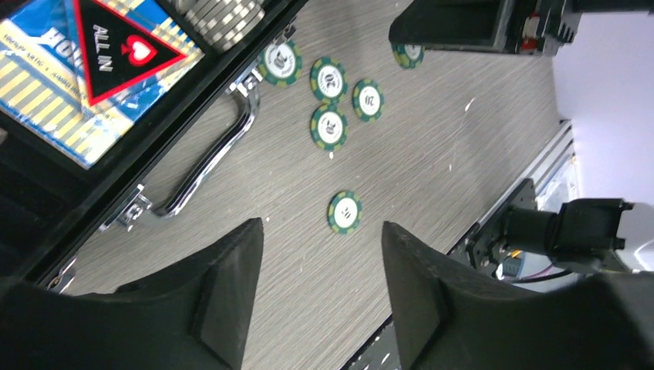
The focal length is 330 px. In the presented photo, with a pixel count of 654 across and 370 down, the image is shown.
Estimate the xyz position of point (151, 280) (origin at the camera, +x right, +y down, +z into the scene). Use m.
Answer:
(-0.042, 0.023, 0.080)

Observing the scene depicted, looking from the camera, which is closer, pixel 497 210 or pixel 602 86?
pixel 497 210

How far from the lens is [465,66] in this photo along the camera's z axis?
41.8 centimetres

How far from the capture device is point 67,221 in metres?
0.158

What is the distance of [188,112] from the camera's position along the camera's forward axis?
189 mm

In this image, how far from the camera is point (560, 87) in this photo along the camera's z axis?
24.48 inches

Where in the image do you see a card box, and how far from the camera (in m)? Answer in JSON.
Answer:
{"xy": [85, 69], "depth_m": 0.158}

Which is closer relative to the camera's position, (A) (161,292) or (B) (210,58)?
(A) (161,292)

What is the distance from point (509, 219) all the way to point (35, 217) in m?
0.517

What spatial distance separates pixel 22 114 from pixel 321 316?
25.3 cm

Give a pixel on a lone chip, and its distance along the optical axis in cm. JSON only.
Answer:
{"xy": [344, 212], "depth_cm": 30.7}

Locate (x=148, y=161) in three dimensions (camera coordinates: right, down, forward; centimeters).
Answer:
(-9.6, -1.3, 17.7)

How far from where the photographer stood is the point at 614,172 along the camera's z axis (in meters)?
0.639

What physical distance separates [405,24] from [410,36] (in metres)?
0.010

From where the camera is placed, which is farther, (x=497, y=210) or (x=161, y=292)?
(x=497, y=210)

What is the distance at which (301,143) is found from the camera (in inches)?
10.95

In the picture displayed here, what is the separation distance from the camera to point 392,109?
0.341 m

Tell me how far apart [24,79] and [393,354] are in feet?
1.259

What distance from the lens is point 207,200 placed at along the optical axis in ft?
0.766
